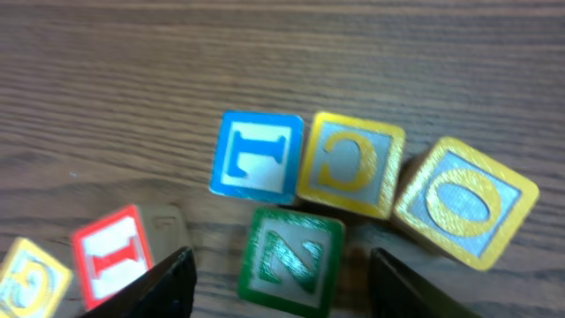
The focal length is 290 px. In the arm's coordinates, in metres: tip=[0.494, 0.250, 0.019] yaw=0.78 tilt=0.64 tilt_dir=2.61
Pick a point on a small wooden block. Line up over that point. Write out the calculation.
Small wooden block: pixel (295, 243)
Going straight down, the gripper lands at: (279, 262)
Error right in the picture ≈ 0.006 m
Error up in the picture ≈ 0.006 m
Picture right, in the arm's axes = (cos(yaw), sin(yaw)) = (cos(0.78), sin(0.78)) = (0.711, 0.703)
Picture up, in the arm's axes = (-sin(yaw), cos(yaw)) = (-0.703, 0.711)
Move = error right · picture right + error up · picture up = 0.006 · (0.711, 0.703) + 0.006 · (-0.703, 0.711) = (0.000, 0.008) m
Goal = tip + move = (0.494, 0.250) + (0.000, 0.008) = (0.494, 0.258) m
Distance to move = √(0.000² + 0.008²) = 0.008 m
Lined up to begin with (within 0.02 m)? 0.008 < 0.02, so yes
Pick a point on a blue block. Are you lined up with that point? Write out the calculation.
Blue block: pixel (259, 137)
Going straight down, the gripper lands at: (279, 262)
Error right in the picture ≈ -0.007 m
Error up in the picture ≈ 0.042 m
Picture right, in the arm's axes = (cos(yaw), sin(yaw)) = (cos(0.78), sin(0.78)) = (0.711, 0.703)
Picture up, in the arm's axes = (-sin(yaw), cos(yaw)) = (-0.703, 0.711)
Move = error right · picture right + error up · picture up = -0.007 · (0.711, 0.703) + 0.042 · (-0.703, 0.711) = (-0.035, 0.025) m
Goal = tip + move = (0.494, 0.250) + (-0.035, 0.025) = (0.459, 0.275) m
Distance to move = √((-0.035)² + 0.025²) = 0.043 m
Lined up (within 0.02 m)? 0.043 ≥ 0.02, so no
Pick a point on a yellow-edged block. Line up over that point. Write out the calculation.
Yellow-edged block: pixel (350, 168)
Going straight down, the gripper lands at: (279, 262)
Error right in the picture ≈ 0.023 m
Error up in the picture ≈ 0.031 m
Picture right, in the arm's axes = (cos(yaw), sin(yaw)) = (cos(0.78), sin(0.78)) = (0.711, 0.703)
Picture up, in the arm's axes = (-sin(yaw), cos(yaw)) = (-0.703, 0.711)
Move = error right · picture right + error up · picture up = 0.023 · (0.711, 0.703) + 0.031 · (-0.703, 0.711) = (-0.005, 0.038) m
Goal = tip + move = (0.494, 0.250) + (-0.005, 0.038) = (0.489, 0.288) m
Distance to move = √((-0.005)² + 0.038²) = 0.038 m
Lined up to begin with (within 0.02 m)? 0.038 ≥ 0.02, so no
